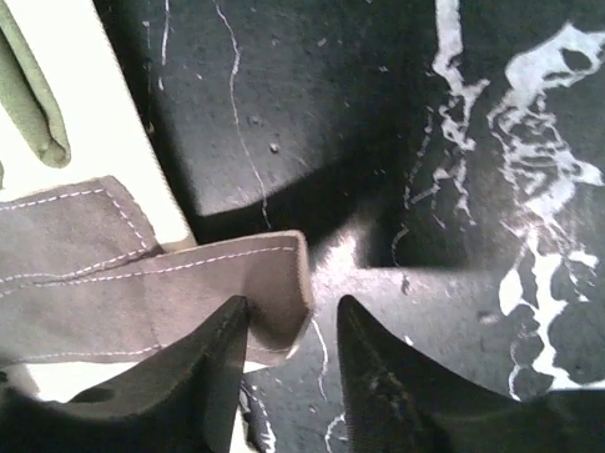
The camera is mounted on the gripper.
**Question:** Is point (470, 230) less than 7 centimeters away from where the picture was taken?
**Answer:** No.

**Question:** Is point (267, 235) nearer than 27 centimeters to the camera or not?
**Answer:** Yes.

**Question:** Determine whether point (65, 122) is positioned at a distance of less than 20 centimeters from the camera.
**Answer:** Yes.

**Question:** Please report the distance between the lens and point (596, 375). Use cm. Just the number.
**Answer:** 15.9

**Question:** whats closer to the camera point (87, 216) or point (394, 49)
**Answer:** point (394, 49)

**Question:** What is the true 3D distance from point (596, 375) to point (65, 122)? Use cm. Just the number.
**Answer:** 19.0

